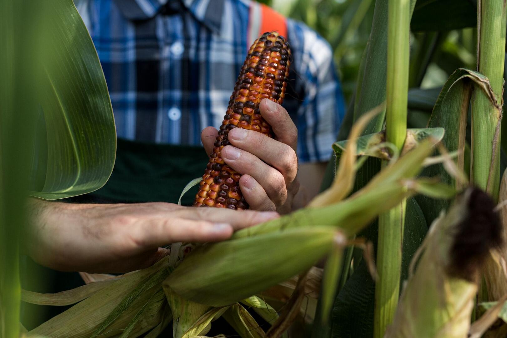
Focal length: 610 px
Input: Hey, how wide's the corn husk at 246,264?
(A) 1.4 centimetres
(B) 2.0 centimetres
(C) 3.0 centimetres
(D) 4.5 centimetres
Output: (D) 4.5 centimetres
